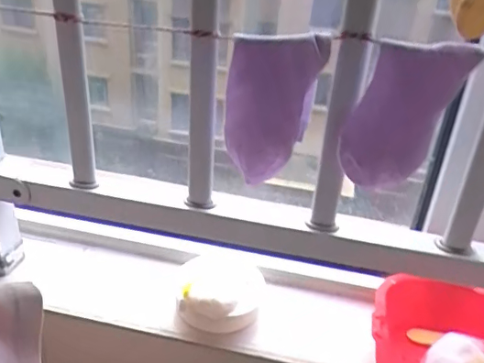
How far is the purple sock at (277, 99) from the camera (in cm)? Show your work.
Edge pixels: (285, 35), (255, 184)
Physical size ≈ 12.8 cm
Apparent size = √((285 - 255)² + (184 - 35)²) = 152 px
Focal length ≈ 510 px
Depth = focal length × physical size / apparent size = 510 × 12.8 / 152 = 42.9 cm
